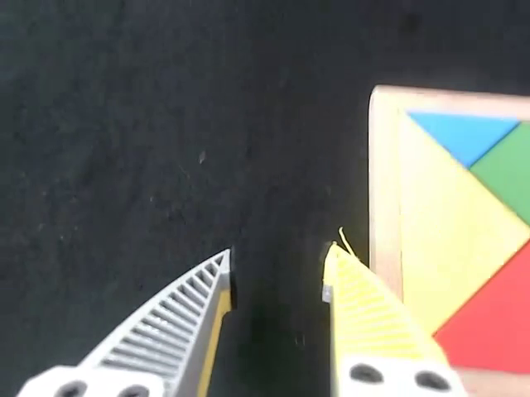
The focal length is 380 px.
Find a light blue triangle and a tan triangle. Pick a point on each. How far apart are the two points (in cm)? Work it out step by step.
Light blue triangle: at (468, 136), depth ≈ 16.4 cm
Tan triangle: at (460, 233), depth ≈ 15.5 cm
Gap in the image plane ≈ 4.2 cm
Depth gap = 16.4 − 15.5 = 0.9 cm
Distance = √(gap in the image plane² + depth gap²) = √(4.2² + 0.9²) = 4.3 cm
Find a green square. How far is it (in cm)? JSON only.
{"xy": [503, 169], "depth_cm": 16.1}
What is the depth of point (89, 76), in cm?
18.1
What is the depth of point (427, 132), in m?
0.17
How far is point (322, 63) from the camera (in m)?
0.18
